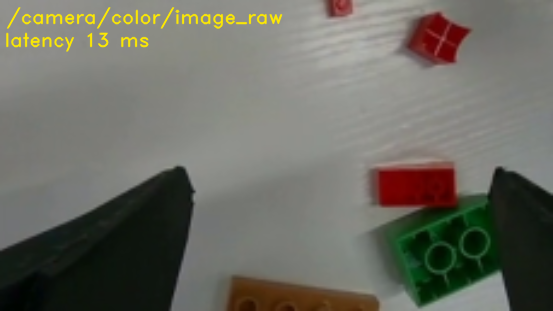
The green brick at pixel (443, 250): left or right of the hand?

Right

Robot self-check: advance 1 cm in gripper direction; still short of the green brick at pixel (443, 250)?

Yes

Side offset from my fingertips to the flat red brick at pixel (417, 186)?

Right 2.9 cm

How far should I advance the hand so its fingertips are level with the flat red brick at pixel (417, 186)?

About 5.5 cm

